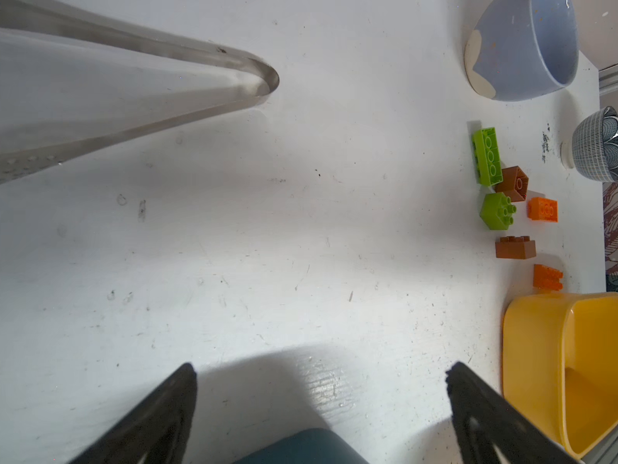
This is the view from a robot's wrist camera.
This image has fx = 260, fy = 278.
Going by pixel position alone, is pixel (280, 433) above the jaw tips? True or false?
False.
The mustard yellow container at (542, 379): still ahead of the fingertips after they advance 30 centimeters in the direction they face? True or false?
False.
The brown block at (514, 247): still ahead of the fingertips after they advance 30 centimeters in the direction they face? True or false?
False.
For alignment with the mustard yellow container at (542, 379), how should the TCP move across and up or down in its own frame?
24.3 centimeters right and 17.9 centimeters down.
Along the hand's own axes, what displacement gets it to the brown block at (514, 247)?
23.7 centimeters right, 7.6 centimeters down and 20.8 centimeters forward.
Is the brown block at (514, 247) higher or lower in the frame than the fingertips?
Higher.
